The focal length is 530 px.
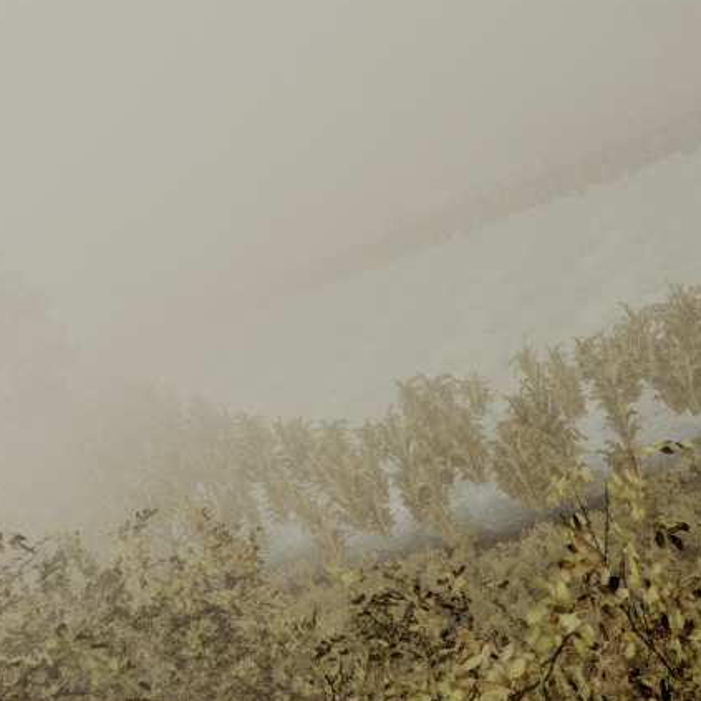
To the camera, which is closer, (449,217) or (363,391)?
(363,391)

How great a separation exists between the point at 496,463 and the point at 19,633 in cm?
798

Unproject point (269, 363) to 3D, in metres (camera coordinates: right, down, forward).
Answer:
(-4.43, 0.71, 29.36)

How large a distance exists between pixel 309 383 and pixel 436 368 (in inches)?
268

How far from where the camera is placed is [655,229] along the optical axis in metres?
22.0

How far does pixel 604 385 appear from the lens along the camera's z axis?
11608 millimetres

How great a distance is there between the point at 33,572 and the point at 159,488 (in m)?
4.44

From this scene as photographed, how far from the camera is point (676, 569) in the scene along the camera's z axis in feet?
25.1

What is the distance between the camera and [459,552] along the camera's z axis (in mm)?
9120

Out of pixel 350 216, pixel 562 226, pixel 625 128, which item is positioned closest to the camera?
pixel 562 226

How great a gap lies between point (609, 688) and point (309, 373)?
19.6m

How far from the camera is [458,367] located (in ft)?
60.6

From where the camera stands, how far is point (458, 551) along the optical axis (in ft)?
29.8

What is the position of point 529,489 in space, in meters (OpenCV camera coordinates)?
(3.36, 2.60, 9.85)

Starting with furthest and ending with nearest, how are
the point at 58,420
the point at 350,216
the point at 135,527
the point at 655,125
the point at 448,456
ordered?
the point at 350,216
the point at 655,125
the point at 58,420
the point at 448,456
the point at 135,527

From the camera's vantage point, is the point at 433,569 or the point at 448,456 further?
the point at 448,456

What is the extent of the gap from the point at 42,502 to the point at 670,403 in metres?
22.9

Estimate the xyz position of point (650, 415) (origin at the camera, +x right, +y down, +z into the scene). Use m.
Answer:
(6.46, 1.38, 11.24)

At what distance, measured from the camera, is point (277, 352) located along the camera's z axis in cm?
3064

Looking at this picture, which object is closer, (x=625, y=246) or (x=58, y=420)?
(x=625, y=246)
